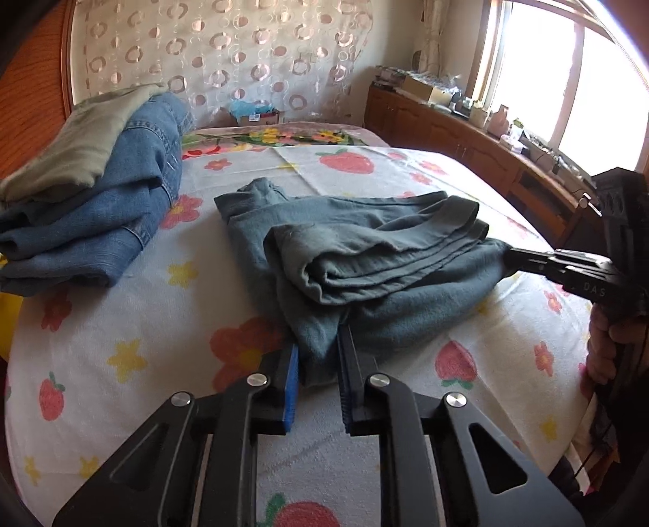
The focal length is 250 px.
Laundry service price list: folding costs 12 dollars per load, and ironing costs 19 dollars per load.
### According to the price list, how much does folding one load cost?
Folding one load costs 12 dollars.

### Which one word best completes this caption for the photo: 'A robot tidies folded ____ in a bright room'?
Clothes

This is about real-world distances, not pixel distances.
### dist the point at 422,143 to the point at 507,330?
Approximately 1735 millimetres

### how far is it the grey-green pants at 365,260 to the point at 172,133
Approximately 206 millimetres

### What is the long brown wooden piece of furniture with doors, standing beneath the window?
A cabinet

### Is the point at 208,257 located more distant from the camera compared to the grey-green pants at 365,260? (yes/no)
Yes

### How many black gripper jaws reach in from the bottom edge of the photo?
Two jaws

